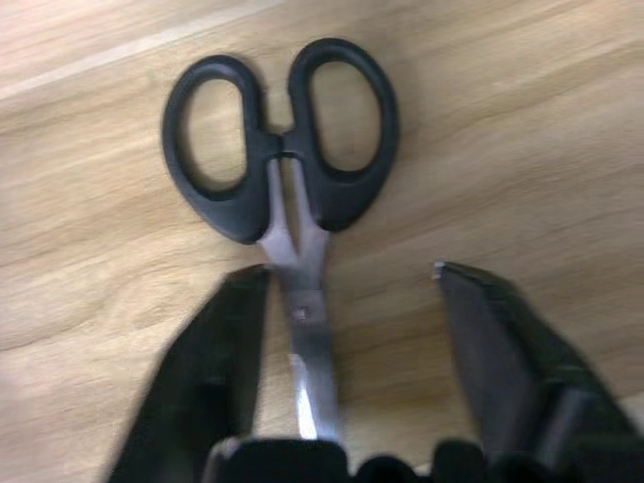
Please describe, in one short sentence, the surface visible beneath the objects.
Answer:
The surface is light brown with a wood grain pattern.
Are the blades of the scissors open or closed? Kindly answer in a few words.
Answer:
Closed, or very nearly so.
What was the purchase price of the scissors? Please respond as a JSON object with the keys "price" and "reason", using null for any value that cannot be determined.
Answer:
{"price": null, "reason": "The purchase price cannot be determined from the photo."}
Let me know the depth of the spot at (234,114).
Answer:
Approximately 11.4 centimeters.
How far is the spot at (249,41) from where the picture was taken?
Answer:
Approximately 11.6 centimeters.
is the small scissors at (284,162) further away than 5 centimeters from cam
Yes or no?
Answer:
Yes.
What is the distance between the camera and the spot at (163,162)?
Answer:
Approximately 11.7 centimeters.
